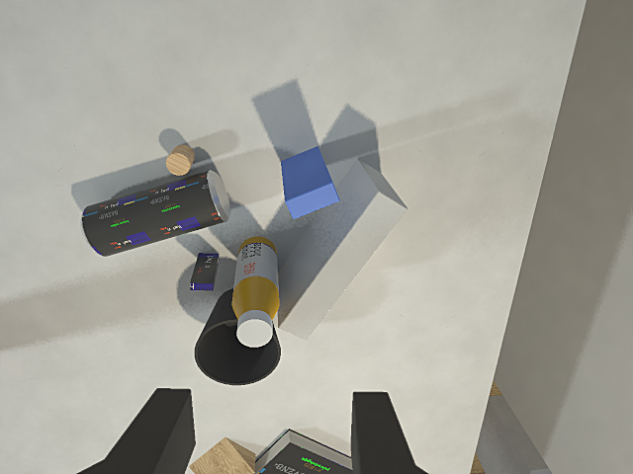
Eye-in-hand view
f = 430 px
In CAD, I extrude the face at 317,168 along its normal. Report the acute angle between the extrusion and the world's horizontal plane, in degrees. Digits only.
0
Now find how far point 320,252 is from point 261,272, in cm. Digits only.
6.0
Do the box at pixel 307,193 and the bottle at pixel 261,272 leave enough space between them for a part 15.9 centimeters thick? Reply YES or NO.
NO.
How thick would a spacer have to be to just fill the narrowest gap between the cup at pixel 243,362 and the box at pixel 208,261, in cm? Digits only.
3.0
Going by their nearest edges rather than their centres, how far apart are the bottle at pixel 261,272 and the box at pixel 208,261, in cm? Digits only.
2.1
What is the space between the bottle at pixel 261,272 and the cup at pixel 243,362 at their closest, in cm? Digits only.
1.2
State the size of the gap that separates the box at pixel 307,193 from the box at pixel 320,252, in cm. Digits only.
2.7
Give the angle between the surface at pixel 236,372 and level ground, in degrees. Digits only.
80
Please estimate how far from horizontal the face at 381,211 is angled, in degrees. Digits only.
0
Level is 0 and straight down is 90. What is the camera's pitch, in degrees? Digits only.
63
